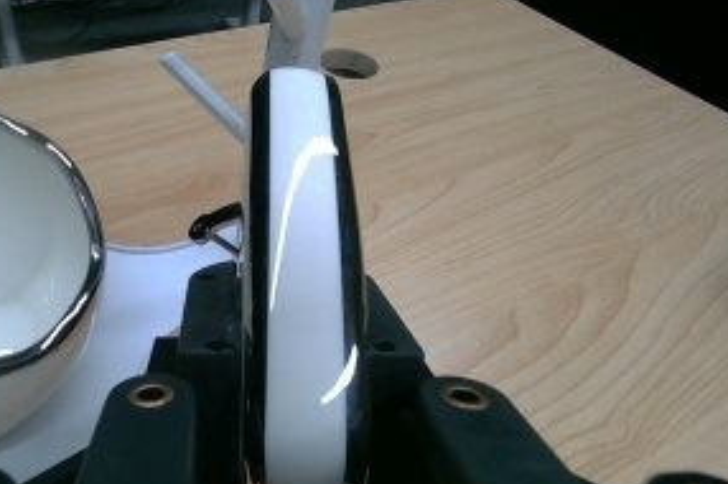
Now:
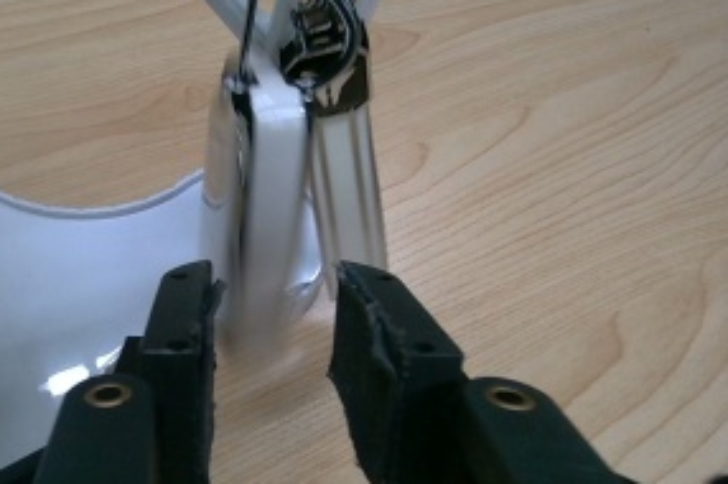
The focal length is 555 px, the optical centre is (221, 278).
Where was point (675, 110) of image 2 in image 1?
[567, 177]
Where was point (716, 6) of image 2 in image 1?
[602, 104]
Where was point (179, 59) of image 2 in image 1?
[205, 158]
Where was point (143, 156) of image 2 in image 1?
[183, 219]
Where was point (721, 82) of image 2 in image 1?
[603, 157]
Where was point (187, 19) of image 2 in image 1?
[209, 132]
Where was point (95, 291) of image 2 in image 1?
[157, 294]
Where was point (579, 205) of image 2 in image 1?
[490, 241]
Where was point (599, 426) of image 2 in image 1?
[496, 379]
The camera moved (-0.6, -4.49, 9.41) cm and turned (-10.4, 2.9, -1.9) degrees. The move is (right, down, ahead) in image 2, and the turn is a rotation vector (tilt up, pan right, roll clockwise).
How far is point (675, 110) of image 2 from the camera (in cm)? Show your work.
In image 1: (567, 177)
Lens distortion: small
With the camera's turn undone = (567, 177) rotated by (10.4, -2.9, 1.9) degrees = (550, 85)
Parallax in x = 550 - 675 = -125 px
Pixels from centre = 550 - 221 = 329 px
Depth = (focal length * move right - pixels from centre * move ahead) / parallax = (555 * (-0.6) - 329 * 9.41) / (-125) = (-333 - 3095.89) / (-125) = -3428.89 / (-125) = 27.4 cm
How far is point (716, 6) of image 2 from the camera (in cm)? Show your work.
In image 1: (602, 104)
Lens distortion: small
With the camera's turn undone = (602, 104) rotated by (10.4, -2.9, 1.9) degrees = (596, 7)
Parallax in x = 596 - 716 = -120 px
Pixels from centre = 596 - 221 = 375 px
Depth = (focal length * move right - pixels from centre * move ahead) / parallax = (555 * (-0.6) - 375 * 9.41) / (-120) = (-333 - 3528.75) / (-120) = -3861.75 / (-120) = 32.2 cm
